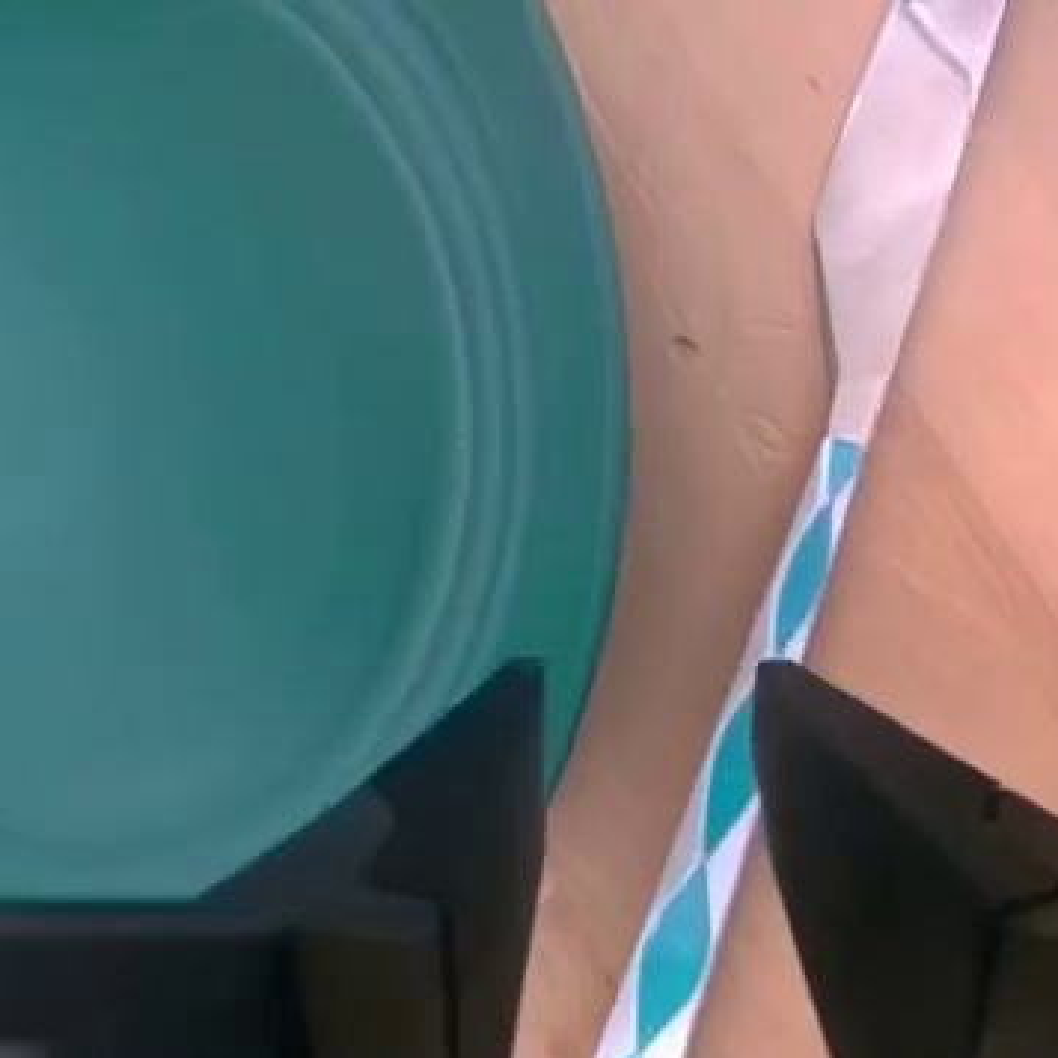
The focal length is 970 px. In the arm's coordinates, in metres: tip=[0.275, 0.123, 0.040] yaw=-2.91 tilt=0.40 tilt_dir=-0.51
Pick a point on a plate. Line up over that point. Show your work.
Plate: pixel (123, 361)
Where the gripper would land: (720, 624)
Error right in the picture: about -0.109 m
Error up in the picture: about 0.043 m
Picture right, in the arm's axes = (cos(yaw), sin(yaw)) = (cos(-2.91), sin(-2.91)) = (-0.973, -0.230)
Picture up, in the arm's axes = (-sin(yaw), cos(yaw)) = (0.230, -0.973)
Move = error right * picture right + error up * picture up = -0.109 * (-0.973, -0.230) + 0.043 * (0.230, -0.973) = (0.116, -0.017) m
Target = tip + move = (0.275, 0.123) + (0.116, -0.017) = (0.391, 0.106) m
Distance to move = sqrt(0.116^2 + (-0.017)^2) = 0.117 m
Lined up to begin with (within 0.02 m)? 0.117 >= 0.02, so no
